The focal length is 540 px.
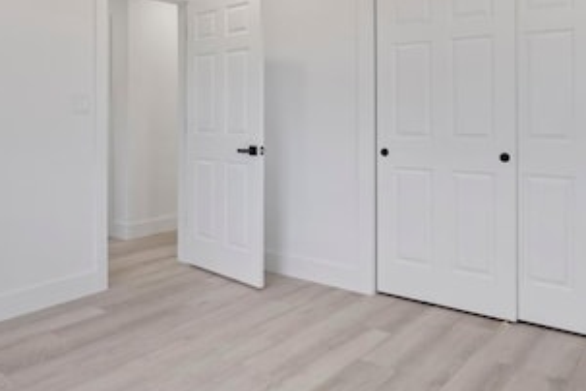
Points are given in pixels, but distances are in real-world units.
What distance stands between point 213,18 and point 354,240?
1901mm

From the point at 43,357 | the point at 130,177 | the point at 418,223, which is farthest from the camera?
the point at 130,177

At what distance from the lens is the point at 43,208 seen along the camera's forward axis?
128 inches

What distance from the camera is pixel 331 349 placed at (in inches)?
117

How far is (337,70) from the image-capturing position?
12.5 ft

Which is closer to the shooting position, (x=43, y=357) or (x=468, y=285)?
(x=43, y=357)

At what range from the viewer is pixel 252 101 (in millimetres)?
3722

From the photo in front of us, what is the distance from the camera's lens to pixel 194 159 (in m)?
4.22

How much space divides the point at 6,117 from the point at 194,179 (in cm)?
159

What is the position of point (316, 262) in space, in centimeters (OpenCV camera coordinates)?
(13, 46, 407)

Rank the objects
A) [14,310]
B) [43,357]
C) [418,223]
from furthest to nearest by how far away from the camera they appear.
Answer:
1. [418,223]
2. [14,310]
3. [43,357]

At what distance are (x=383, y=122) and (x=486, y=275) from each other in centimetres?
110

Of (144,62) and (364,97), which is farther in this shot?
(144,62)

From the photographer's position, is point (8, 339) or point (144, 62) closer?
point (8, 339)

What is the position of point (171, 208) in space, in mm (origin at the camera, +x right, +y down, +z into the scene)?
(-1310, 120, 5661)

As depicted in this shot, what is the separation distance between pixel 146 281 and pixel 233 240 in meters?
0.69

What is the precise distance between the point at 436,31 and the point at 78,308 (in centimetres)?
282

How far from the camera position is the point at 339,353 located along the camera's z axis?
293 centimetres

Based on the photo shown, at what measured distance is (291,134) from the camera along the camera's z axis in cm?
409

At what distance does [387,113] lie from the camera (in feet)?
12.1

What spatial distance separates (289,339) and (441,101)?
1715mm

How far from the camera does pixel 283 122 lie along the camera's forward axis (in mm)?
4113

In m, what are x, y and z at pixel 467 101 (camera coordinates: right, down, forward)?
(1.02, -0.59, 3.44)
